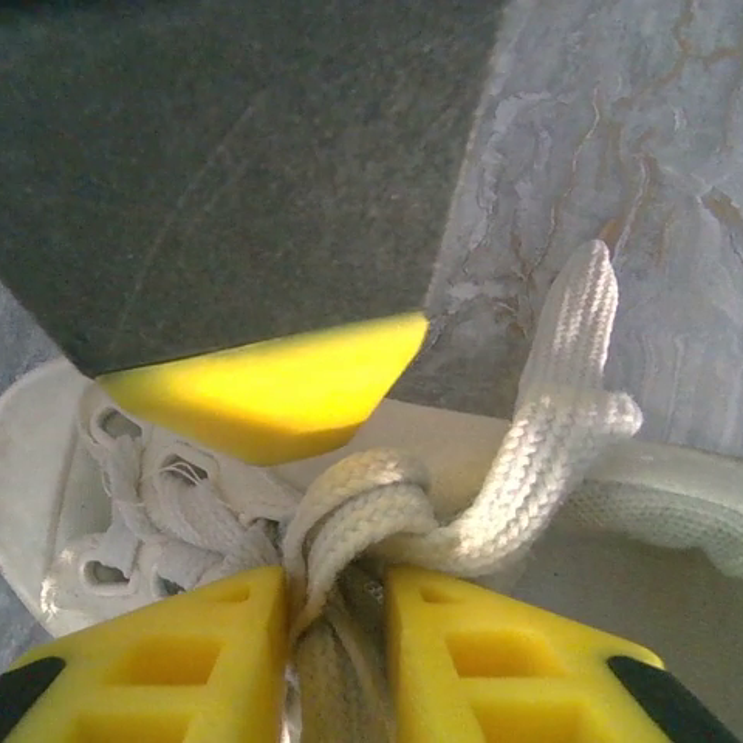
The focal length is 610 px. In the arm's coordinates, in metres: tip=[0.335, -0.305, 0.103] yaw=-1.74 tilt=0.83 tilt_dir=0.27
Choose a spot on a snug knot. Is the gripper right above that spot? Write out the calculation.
Snug knot: at (358, 503)
Going straight down, the gripper lands at: (335, 600)
Gap right in the image ≈ 0.007 m
Gap up in the image ≈ 0.014 m
Image right, in the arm's axes = (cos(yaw), sin(yaw)) = (cos(-1.74), sin(-1.74)) = (-0.168, -0.986)
Image up, in the arm's axes = (-sin(yaw), cos(yaw)) = (0.986, -0.168)
Move = gap right × image right + gap up × image up = 0.007 × (-0.168, -0.986) + 0.014 × (0.986, -0.168) = (0.013, -0.009) m
Target = tip + move = (0.335, -0.305) + (0.013, -0.009) = (0.348, -0.314) m
Length of the move = √(0.013² + (-0.009)²) = 0.016 m
Lined up (within 0.02 m)? 0.016 < 0.02, so yes
